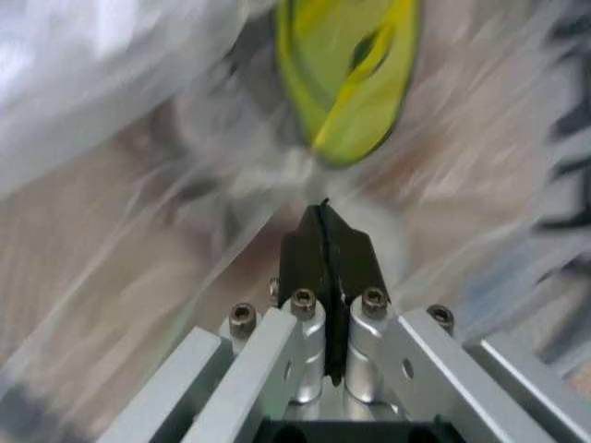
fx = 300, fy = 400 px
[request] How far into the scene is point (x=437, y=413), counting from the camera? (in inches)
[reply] 2.6 inches
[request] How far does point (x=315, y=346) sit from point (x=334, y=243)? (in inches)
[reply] 1.4 inches
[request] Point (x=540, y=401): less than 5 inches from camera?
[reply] Yes
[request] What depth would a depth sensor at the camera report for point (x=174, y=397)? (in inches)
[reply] 2.4 inches
